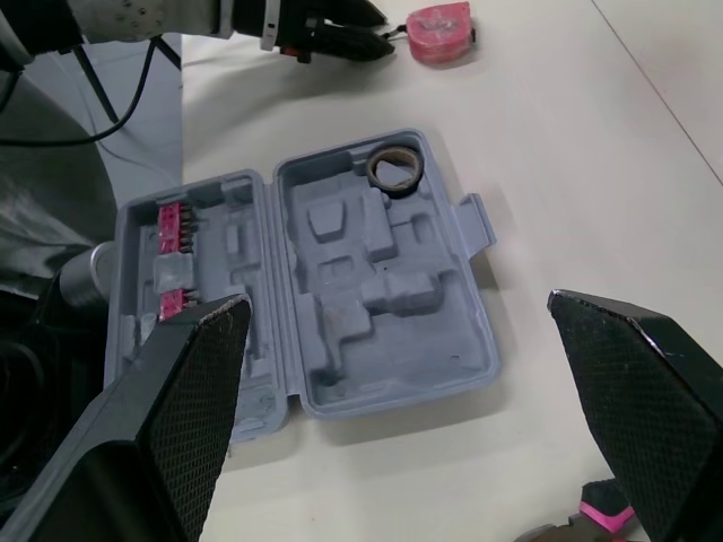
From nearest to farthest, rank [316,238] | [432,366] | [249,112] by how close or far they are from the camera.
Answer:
[432,366]
[316,238]
[249,112]

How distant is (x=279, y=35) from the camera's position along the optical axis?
0.363 metres

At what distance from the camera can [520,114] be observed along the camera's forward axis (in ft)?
1.179

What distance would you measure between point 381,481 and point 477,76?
33.2cm

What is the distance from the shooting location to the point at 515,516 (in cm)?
23.9

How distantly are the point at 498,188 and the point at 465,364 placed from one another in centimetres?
14.0

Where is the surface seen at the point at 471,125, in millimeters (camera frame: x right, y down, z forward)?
(89, -118, 360)

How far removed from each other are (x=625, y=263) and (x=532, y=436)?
133 mm

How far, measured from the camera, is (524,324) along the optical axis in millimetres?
282

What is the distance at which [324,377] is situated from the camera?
276 millimetres

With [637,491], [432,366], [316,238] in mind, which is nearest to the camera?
[637,491]

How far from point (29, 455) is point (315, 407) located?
217 millimetres

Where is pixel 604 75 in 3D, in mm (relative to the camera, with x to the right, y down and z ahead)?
(203, -164, 367)

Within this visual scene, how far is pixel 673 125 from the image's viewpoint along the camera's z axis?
33.7 centimetres

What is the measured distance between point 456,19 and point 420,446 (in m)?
0.350

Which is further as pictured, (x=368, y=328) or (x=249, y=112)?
(x=249, y=112)

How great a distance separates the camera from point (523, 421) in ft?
0.845

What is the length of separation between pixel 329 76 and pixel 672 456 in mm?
403

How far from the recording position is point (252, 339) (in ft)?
0.949

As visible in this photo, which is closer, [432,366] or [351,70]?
[432,366]

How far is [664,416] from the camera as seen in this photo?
0.065 m

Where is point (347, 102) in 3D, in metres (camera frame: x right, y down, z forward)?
(-0.014, -0.148, 0.387)
